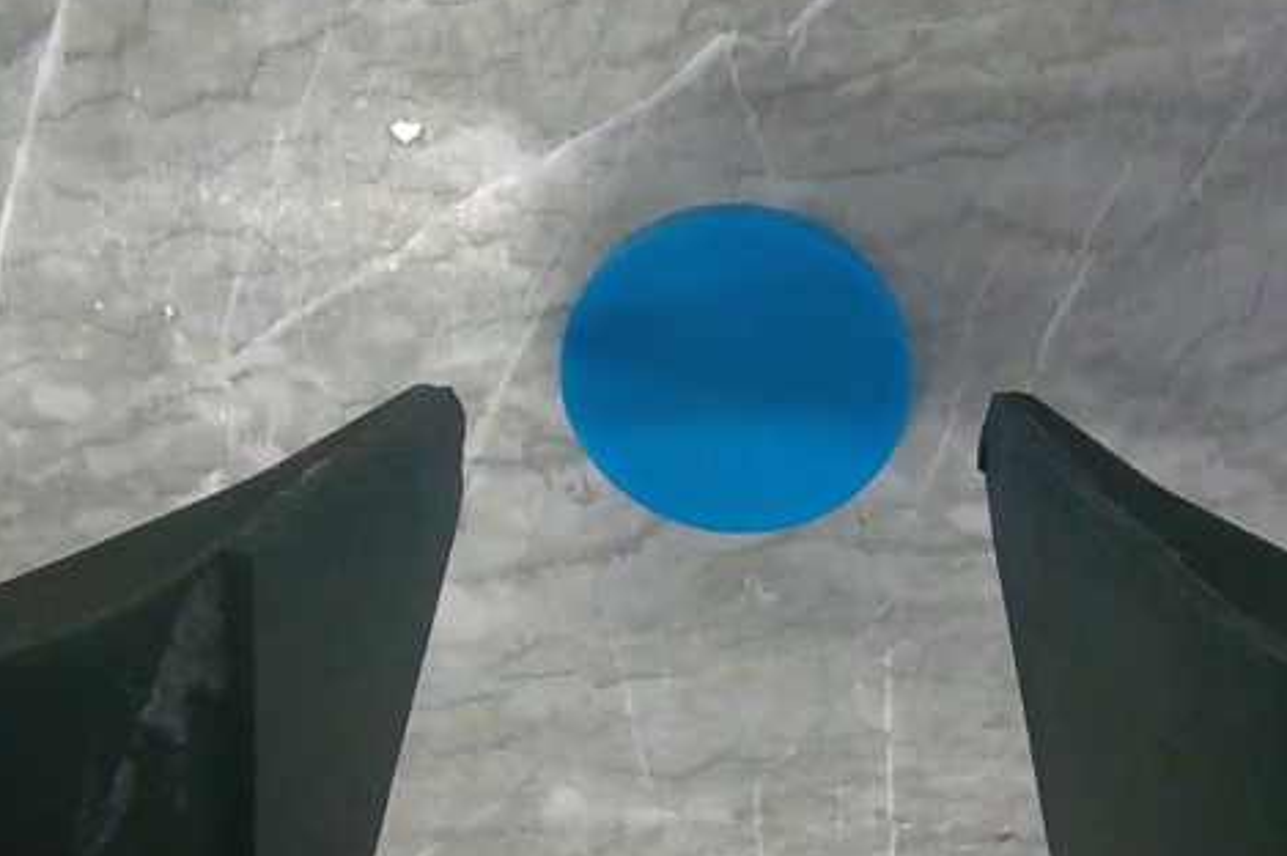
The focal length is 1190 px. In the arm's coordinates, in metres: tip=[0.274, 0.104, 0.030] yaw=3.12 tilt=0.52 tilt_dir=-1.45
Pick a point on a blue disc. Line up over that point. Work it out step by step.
Blue disc: at (736, 347)
Spot straight below the gripper: (733, 350)
Error right in the image ≈ 0.000 m
Error up in the image ≈ 0.000 m
Image right, in the arm's axes = (cos(yaw), sin(yaw)) = (cos(3.12), sin(3.12)) = (-1.000, 0.022)
Image up, in the arm's axes = (-sin(yaw), cos(yaw)) = (-0.022, -1.000)
Move = error right × image right + error up × image up = 0.000 × (-1.000, 0.022) + 0.000 × (-0.022, -1.000) = (0.000, 0.000) m
Target = tip + move = (0.274, 0.104) + (0.000, 0.000) = (0.274, 0.104) m
Length of the move = √(0.000² + 0.000²) = 0.000 m
Lined up to begin with (within 0.02 m)? 0.000 < 0.02, so yes
